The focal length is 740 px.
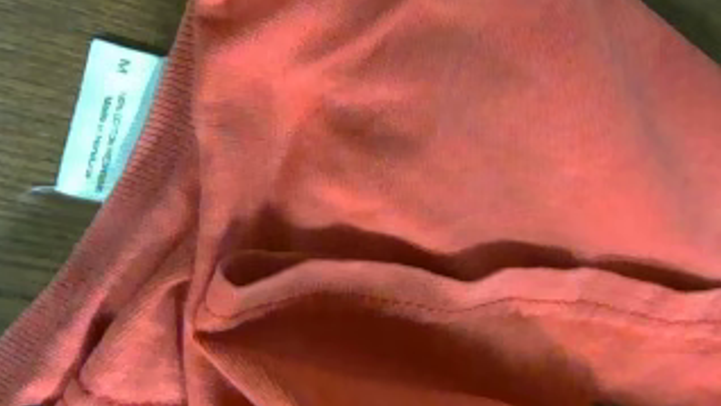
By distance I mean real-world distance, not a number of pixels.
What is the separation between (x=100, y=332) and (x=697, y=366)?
0.499ft

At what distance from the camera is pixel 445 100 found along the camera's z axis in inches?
6.03

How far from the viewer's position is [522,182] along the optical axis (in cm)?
16.7

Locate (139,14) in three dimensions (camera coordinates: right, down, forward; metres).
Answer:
(-0.046, -0.039, 0.149)

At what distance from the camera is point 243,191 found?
14.7cm

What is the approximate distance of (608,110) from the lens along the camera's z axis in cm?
16.5

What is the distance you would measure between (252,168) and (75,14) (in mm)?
48

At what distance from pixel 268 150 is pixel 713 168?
10.9 cm

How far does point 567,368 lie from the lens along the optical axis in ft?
0.626

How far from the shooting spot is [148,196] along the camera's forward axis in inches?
5.98

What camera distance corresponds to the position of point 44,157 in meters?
0.152

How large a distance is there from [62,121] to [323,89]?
0.182 feet

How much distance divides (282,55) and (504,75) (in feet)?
0.154

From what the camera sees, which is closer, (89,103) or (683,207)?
(89,103)

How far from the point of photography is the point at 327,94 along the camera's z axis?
0.481ft

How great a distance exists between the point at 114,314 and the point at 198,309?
0.018m

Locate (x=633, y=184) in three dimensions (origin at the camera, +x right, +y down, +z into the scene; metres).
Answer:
(0.064, -0.004, 0.175)

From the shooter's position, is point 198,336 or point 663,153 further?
point 663,153

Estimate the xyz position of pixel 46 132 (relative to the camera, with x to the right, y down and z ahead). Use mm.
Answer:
(-66, -15, 151)

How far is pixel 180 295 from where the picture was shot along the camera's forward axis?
0.152 metres
